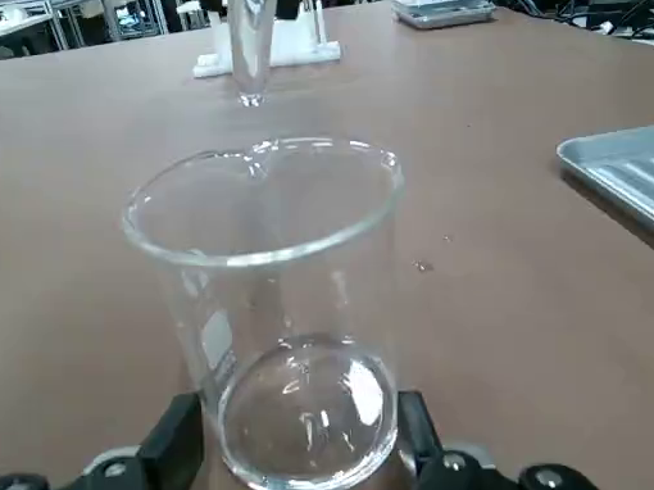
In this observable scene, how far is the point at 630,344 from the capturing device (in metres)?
0.20

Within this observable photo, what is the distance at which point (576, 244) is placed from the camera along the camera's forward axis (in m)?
0.26

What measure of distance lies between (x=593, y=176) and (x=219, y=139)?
1.076ft

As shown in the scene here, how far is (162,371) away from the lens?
8.67 inches

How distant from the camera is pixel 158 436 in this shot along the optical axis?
120 mm

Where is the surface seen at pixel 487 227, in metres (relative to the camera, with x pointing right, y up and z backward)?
(0.093, 0.010, -0.286)

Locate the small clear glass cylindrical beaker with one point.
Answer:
(272, 305)

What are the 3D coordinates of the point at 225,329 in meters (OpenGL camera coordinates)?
(-0.034, -0.028, -0.167)

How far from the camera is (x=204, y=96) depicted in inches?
24.87

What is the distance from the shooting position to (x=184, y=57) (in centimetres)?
90.2

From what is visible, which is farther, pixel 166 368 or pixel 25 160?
pixel 25 160

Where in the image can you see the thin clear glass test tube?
(250, 13)

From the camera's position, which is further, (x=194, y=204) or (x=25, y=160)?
(x=25, y=160)

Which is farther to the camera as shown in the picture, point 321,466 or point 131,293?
point 131,293

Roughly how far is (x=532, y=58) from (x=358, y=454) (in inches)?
22.66

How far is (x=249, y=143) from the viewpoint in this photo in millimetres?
461

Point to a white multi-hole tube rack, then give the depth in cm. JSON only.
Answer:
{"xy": [295, 42], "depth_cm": 72.0}

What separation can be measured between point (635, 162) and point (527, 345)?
0.20 m

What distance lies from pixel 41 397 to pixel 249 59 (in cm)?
20.9

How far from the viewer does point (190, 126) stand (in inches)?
20.86
